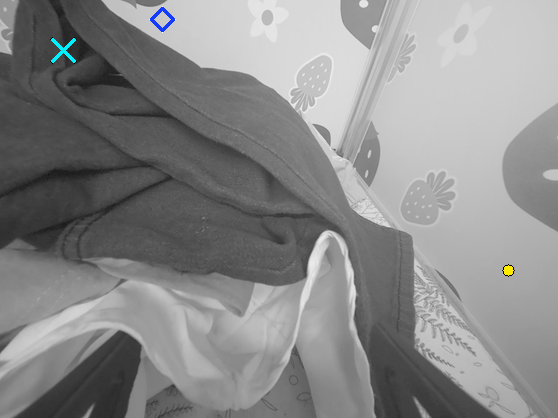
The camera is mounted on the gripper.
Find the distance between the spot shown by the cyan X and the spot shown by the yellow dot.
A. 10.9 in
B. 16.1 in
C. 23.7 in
B. 16.1 in
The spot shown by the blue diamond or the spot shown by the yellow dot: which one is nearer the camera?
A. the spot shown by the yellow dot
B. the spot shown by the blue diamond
A. the spot shown by the yellow dot
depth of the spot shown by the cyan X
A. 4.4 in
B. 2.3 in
A. 4.4 in
